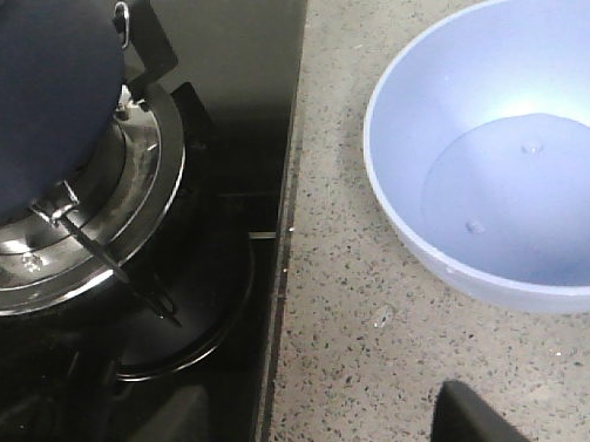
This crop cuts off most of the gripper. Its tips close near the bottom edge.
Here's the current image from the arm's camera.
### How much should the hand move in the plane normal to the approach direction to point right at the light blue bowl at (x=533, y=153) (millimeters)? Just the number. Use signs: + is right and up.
(107, 23)

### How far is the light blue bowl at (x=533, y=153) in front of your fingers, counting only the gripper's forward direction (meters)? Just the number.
0.20

